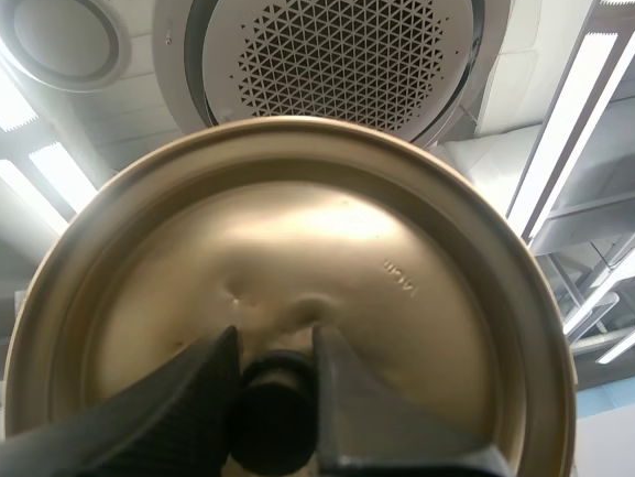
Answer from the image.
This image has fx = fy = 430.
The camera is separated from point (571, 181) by 1.63 m.
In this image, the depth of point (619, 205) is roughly 1.85 m.
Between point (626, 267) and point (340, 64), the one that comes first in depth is point (340, 64).
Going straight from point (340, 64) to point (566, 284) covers 2.47 m.
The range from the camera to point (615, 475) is 0.49 m.
